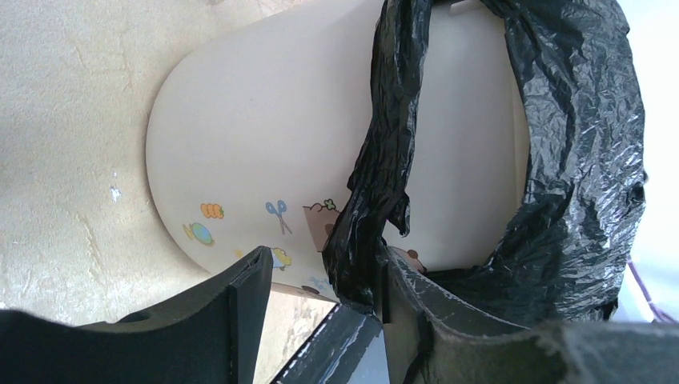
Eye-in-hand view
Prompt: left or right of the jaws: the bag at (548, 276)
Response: Right.

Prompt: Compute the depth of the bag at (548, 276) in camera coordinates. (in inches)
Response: 5.0in.

